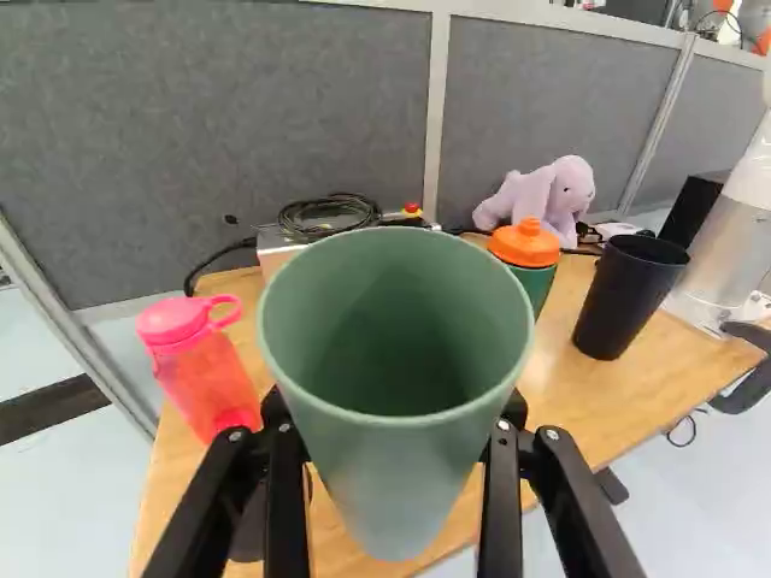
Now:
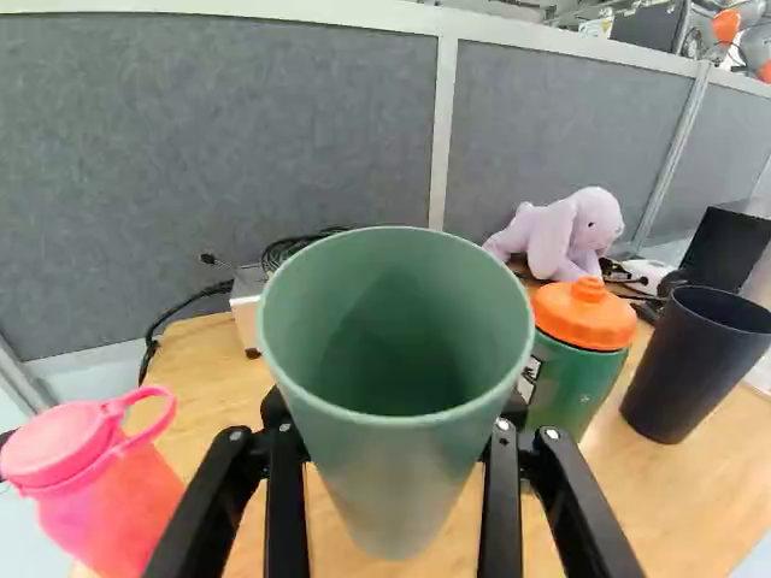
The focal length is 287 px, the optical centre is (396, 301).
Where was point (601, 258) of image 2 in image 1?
[579, 222]
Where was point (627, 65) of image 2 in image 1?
[613, 37]
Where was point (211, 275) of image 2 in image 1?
[235, 233]
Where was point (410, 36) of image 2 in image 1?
[405, 13]
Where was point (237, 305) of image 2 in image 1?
[264, 255]
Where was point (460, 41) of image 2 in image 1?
[453, 17]
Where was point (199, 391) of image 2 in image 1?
[235, 325]
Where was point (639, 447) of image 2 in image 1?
[581, 361]
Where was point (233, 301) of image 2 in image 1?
[259, 251]
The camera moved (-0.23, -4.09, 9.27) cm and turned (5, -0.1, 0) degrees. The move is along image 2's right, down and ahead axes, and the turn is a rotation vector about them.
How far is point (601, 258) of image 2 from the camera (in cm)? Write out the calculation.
Match in image 1: (579, 222)
Lens distortion: small
Corrected for the turn = (579, 222) rotated by (-5, 0.1, 0) degrees = (576, 248)
Parallax in x = 576 - 601 = -25 px
Pixels from centre = 576 - 396 = 180 px
Depth = (focal length * move right - pixels from centre * move ahead) / parallax = (287 * (-0.23) - 180 * 9.27) / (-25) = (-66.01 - 1668.6) / (-25) = -1734.61 / (-25) = 69.4 cm
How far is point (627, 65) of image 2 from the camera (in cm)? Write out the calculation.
Match in image 1: (613, 37)
Lens distortion: too large to triangulate
Depth by eye ≈ 69.2 cm
